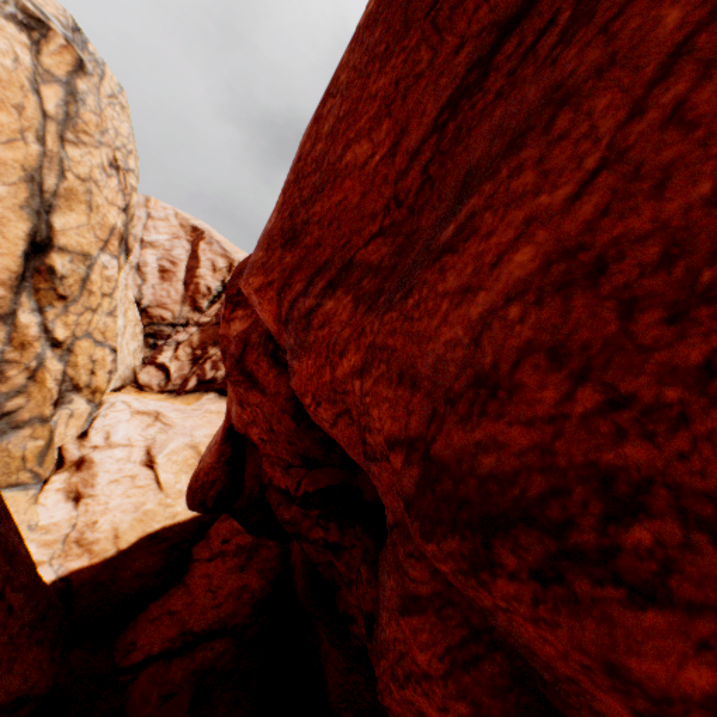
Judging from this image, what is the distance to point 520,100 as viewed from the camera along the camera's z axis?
2115mm

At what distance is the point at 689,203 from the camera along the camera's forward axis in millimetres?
1386

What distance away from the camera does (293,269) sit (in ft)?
12.1

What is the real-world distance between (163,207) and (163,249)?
5491 millimetres

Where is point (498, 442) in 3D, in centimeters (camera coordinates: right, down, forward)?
(54, 32, 170)

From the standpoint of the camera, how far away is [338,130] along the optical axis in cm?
351

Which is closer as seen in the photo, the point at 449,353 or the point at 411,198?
the point at 449,353

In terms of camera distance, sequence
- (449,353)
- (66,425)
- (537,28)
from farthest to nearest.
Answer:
1. (66,425)
2. (537,28)
3. (449,353)

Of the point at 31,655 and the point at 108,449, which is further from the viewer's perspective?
the point at 108,449

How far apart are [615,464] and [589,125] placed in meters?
1.31

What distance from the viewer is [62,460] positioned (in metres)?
19.0

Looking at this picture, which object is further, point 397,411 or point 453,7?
point 453,7

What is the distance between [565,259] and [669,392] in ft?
1.90

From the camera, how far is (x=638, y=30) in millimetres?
1741

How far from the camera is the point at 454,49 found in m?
2.69

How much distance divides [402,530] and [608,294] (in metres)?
2.21

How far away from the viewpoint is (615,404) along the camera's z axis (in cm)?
139

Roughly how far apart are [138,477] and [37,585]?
51.6 ft

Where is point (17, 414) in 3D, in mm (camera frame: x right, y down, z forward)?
(-12718, 2067, 17389)

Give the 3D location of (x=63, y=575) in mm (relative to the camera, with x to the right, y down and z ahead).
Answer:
(-10395, 7687, 16471)

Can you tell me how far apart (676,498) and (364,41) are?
3615 mm

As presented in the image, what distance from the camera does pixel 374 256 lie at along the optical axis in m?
3.10

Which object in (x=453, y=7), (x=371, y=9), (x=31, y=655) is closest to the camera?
(x=453, y=7)
